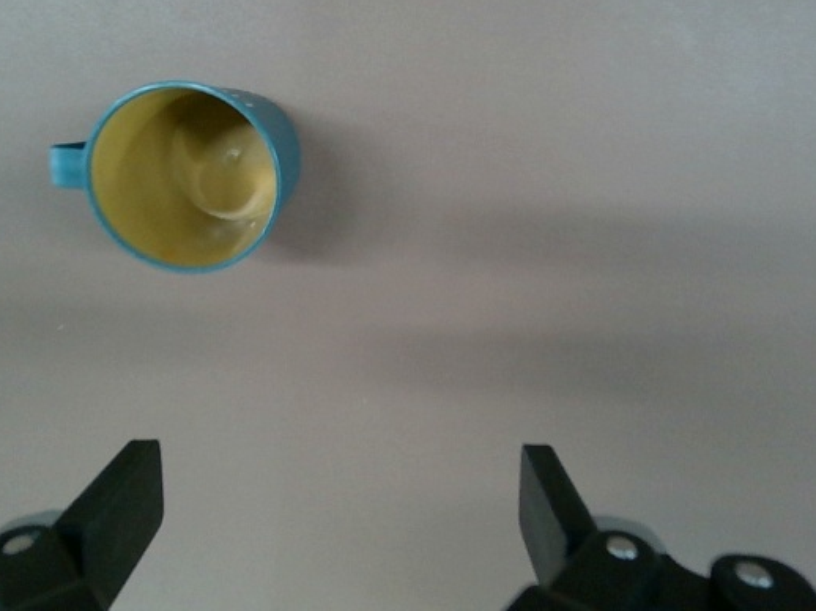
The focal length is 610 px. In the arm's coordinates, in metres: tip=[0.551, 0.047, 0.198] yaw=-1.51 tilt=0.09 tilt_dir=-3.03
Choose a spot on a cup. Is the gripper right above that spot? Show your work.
Cup: at (185, 170)
Where the gripper would land: (363, 265)
Offset right in the picture ≈ -0.102 m
Offset up in the picture ≈ 0.058 m
Picture right, in the arm's axes = (cos(yaw), sin(yaw)) = (cos(-1.51), sin(-1.51)) = (0.061, -0.998)
Picture up, in the arm's axes = (-sin(yaw), cos(yaw)) = (0.998, 0.061)
Move = offset right * picture right + offset up * picture up = -0.102 * (0.061, -0.998) + 0.058 * (0.998, 0.061) = (0.052, 0.105) m
Target = tip + move = (0.551, 0.047) + (0.052, 0.105) = (0.603, 0.152) m
Distance to move = sqrt(0.052^2 + 0.105^2) = 0.117 m
Lined up (within 0.02 m)? 0.117 >= 0.02, so no
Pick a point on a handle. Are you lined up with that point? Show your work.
Handle: at (65, 155)
Where the gripper would land: (363, 265)
Offset right in the picture ≈ -0.130 m
Offset up in the picture ≈ 0.073 m
Picture right, in the arm's axes = (cos(yaw), sin(yaw)) = (cos(-1.51), sin(-1.51)) = (0.061, -0.998)
Picture up, in the arm's axes = (-sin(yaw), cos(yaw)) = (0.998, 0.061)
Move = offset right * picture right + offset up * picture up = -0.130 * (0.061, -0.998) + 0.073 * (0.998, 0.061) = (0.065, 0.134) m
Target = tip + move = (0.551, 0.047) + (0.065, 0.134) = (0.616, 0.181) m
Distance to move = sqrt(0.065^2 + 0.134^2) = 0.149 m
Lined up (within 0.02 m)? 0.149 >= 0.02, so no
